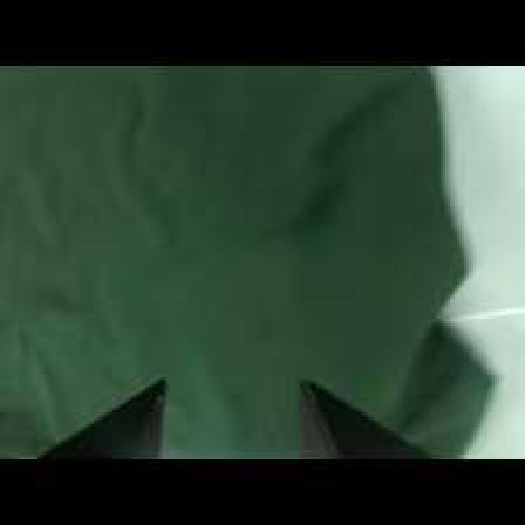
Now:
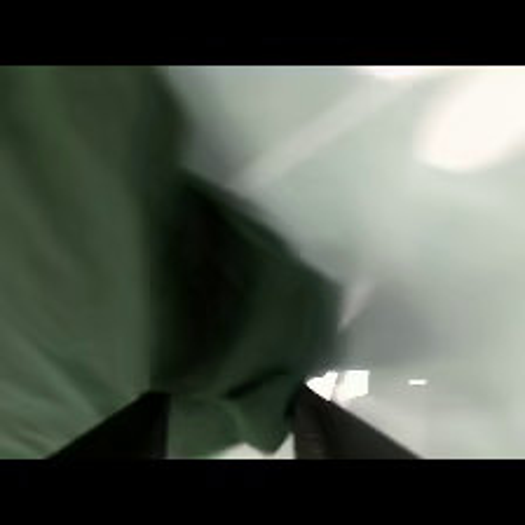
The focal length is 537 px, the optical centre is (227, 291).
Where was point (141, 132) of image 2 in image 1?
[394, 258]
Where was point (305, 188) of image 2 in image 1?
[498, 328]
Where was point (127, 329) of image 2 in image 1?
[298, 377]
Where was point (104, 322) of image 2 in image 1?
[278, 366]
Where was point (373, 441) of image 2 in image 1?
on the gripper
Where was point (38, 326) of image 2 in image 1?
[214, 353]
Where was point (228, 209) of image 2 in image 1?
[430, 322]
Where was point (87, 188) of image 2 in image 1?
[328, 276]
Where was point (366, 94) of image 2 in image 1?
out of view
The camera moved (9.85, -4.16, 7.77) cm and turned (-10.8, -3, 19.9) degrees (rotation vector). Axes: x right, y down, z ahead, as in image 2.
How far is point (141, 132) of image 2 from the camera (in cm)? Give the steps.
Same point in image 1: (394, 258)
Lens distortion: small
Corrected for the turn = (394, 258) rotated by (10.8, 3, -19.9) degrees = (392, 90)
Disparity in x = 392 - 141 = 251 px
Pixels from centre = 392 - 227 = 165 px
Depth = (focal length × move right - pixels from centre × move ahead) / disparity = (537 × 9.85 - 165 × 7.77) / 251 = (5289.45 - 1282.05) / 251 = 4007.4 / 251 = 16.0 cm
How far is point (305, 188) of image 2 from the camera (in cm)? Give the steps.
Same point in image 1: (498, 328)
Lens distortion: small
Corrected for the turn = (498, 328) rotated by (10.8, 3, -19.9) degrees = (518, 123)
Disparity in x = 518 - 305 = 213 px
Pixels from centre = 518 - 227 = 291 px
Depth = (focal length × move right - pixels from centre × move ahead) / disparity = (537 × 9.85 - 291 × 7.77) / 213 = (5289.45 - 2261.07) / 213 = 3028.38 / 213 = 14.2 cm
